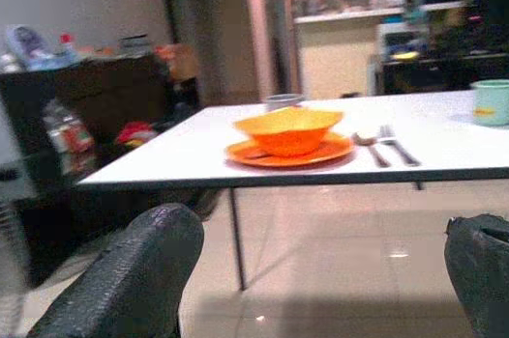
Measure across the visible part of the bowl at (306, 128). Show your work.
True size: about 15.3 cm
Opposite edges: (253, 139), (337, 123)
Apparent size = sqrt((337 - 253)^2 + (139 - 123)^2) = 86 px
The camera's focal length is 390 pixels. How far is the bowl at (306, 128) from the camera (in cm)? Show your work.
Depth = focal length * true size / apparent size = 390 * 15.3 / 86 = 69.4 cm
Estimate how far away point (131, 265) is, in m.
0.07
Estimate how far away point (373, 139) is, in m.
0.76
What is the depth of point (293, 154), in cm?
70.5
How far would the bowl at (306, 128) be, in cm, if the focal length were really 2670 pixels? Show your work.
Depth = focal length * true size / apparent size = 2670 * 15.3 / 86 = 475.0 cm
